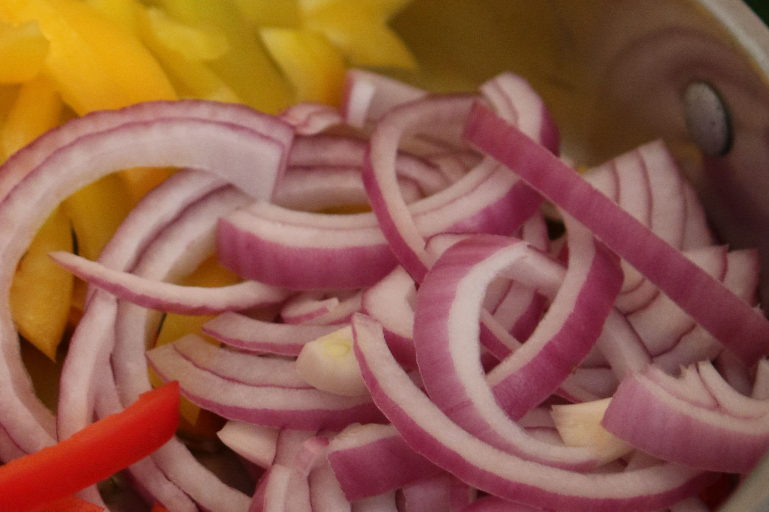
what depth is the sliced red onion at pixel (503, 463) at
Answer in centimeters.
56.7 cm

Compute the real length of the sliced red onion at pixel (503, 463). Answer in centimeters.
5.8 cm

